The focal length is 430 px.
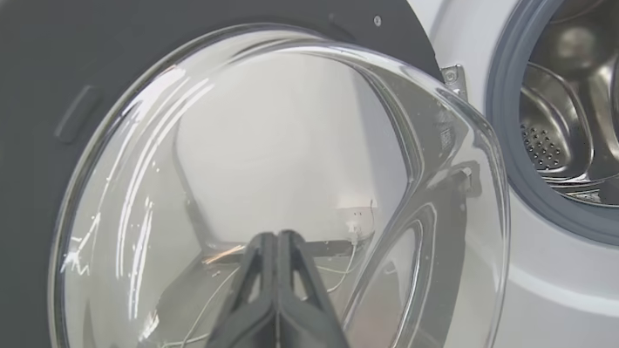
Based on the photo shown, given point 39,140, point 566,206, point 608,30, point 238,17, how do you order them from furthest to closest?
1. point 608,30
2. point 566,206
3. point 238,17
4. point 39,140

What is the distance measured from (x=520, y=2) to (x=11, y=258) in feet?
1.477

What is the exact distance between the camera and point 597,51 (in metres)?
0.735

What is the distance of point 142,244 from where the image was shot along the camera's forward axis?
7.40 inches

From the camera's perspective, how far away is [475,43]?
17.30 inches

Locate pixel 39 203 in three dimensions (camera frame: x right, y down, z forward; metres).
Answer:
(-0.109, 0.012, 0.166)

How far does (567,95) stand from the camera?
76.0 cm

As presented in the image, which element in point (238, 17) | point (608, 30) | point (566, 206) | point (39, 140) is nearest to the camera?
point (39, 140)

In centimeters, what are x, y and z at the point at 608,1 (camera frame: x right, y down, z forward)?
(47.4, -27.5, 70.4)

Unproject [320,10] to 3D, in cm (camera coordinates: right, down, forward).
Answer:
(0.6, -10.3, 28.3)

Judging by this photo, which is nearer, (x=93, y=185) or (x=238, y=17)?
(x=93, y=185)

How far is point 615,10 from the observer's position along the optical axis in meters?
0.707

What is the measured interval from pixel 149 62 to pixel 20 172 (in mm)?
73

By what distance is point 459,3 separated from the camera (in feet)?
1.408

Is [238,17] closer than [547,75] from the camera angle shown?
Yes

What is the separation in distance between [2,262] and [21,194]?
27mm

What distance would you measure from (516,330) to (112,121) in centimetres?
52.5

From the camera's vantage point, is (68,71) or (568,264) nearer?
(68,71)

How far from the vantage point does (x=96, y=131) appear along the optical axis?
0.593 ft

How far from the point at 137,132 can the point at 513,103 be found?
15.34 inches

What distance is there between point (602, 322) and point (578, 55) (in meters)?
0.466

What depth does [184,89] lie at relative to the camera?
20.4 centimetres

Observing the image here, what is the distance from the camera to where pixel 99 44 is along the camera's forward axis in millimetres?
183
